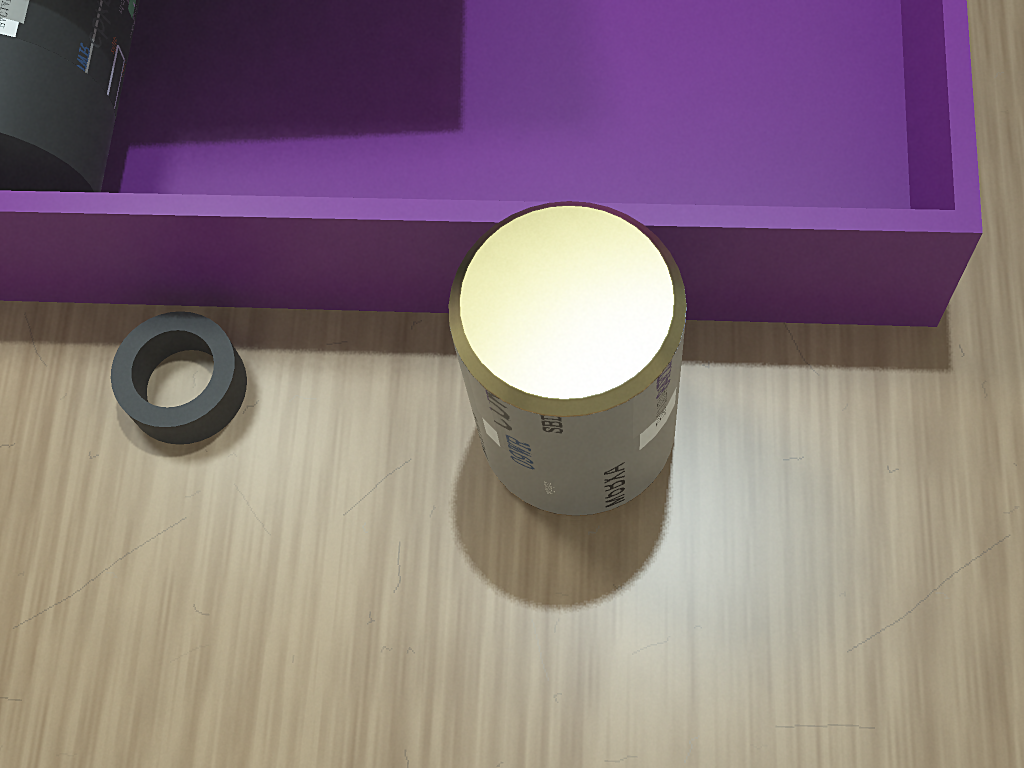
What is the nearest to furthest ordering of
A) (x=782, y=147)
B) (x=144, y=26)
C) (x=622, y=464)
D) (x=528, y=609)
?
(x=622, y=464), (x=528, y=609), (x=782, y=147), (x=144, y=26)

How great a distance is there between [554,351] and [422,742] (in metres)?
0.158

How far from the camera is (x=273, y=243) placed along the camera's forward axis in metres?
0.512

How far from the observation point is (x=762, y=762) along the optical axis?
1.584 feet

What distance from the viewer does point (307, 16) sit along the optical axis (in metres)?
0.614

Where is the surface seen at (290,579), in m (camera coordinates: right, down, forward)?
(-0.082, 0.072, 0.520)

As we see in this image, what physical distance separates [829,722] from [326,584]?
186 mm

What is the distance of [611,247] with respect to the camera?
439 millimetres

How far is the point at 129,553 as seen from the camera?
0.529 metres

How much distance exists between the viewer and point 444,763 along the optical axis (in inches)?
19.32

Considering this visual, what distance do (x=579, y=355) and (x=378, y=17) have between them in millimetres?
251

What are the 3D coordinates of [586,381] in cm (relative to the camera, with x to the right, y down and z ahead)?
(2.2, -0.1, 42.3)

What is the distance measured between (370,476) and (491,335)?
0.405ft

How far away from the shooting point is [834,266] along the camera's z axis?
500 mm

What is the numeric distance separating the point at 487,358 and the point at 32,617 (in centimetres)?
21.7

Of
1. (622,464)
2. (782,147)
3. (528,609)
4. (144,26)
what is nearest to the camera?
(622,464)

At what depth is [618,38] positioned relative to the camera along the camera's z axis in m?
0.598

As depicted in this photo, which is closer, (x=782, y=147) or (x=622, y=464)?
(x=622, y=464)

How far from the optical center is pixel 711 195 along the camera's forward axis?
22.26 inches

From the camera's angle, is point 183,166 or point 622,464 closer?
point 622,464

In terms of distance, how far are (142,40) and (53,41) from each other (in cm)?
9.2

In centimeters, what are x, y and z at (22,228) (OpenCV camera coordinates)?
(-17.9, -5.7, 51.4)

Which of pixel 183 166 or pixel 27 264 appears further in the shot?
pixel 183 166
